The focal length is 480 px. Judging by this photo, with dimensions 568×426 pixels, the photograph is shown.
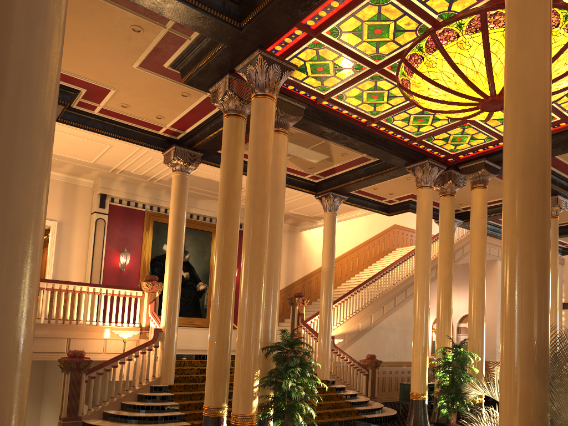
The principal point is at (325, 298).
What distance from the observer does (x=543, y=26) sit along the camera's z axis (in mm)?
3708

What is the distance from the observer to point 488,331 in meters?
20.9

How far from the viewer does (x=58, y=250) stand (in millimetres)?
13297

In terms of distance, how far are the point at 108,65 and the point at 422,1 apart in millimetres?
4973

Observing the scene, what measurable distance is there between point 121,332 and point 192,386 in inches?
71.3

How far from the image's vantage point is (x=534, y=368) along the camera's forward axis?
11.4 ft

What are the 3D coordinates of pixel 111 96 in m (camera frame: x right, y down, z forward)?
(-3.85, -3.65, 8.70)

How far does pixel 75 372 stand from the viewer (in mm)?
8794

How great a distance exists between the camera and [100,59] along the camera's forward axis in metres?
7.56

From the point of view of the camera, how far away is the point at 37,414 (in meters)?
17.4

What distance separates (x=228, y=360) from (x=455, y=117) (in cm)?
554

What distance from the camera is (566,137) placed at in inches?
371

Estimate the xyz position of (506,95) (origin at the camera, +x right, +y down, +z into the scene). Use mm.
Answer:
(1437, -1610, 3810)

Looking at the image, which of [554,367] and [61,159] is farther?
[61,159]

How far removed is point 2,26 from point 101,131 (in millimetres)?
9279

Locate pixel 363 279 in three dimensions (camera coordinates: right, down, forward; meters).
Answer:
(1.66, -0.77, 19.40)

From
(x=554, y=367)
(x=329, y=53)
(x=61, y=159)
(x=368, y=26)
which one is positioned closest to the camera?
(x=554, y=367)

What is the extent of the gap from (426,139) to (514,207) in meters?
6.95

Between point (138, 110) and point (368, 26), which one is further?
point (138, 110)

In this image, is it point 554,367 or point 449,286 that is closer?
point 554,367

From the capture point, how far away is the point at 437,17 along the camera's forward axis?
630cm

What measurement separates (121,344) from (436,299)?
52.6 ft

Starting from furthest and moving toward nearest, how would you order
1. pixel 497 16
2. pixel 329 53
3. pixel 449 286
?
pixel 449 286 > pixel 329 53 > pixel 497 16
